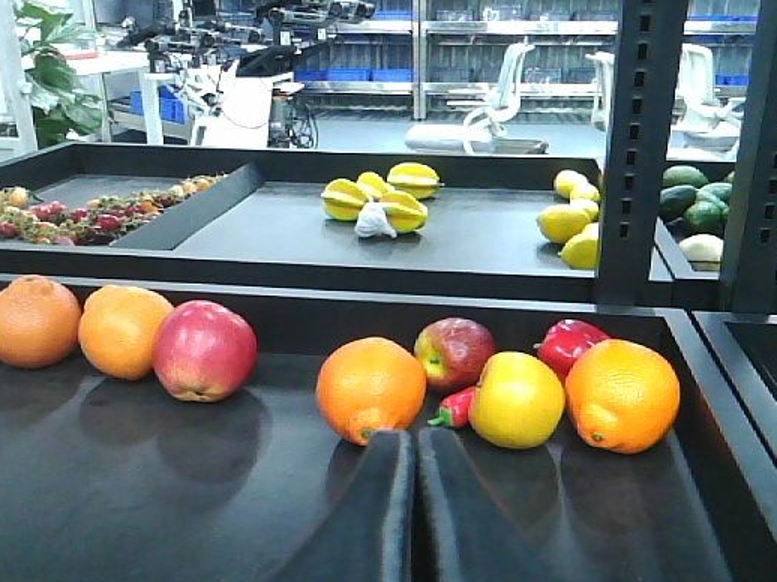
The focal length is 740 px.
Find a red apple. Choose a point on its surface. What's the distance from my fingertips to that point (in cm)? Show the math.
Where the fingertips would meet: at (417, 481), depth ≈ 12.0 cm
Red apple: at (203, 356), depth ≈ 67.0 cm
Forward = object depth − fingertip depth = 67.0 − 12.0 = 55.0 cm
Right of the fingertips ≈ -19.3 cm
Down from the fingertips ≈ 2.4 cm
Total distance = √(forward² + right² + down²) = √(55.0² + (-19.3)² + 2.4²) = 58.3 cm
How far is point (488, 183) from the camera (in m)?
1.533
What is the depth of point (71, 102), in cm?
245.1
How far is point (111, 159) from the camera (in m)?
1.619
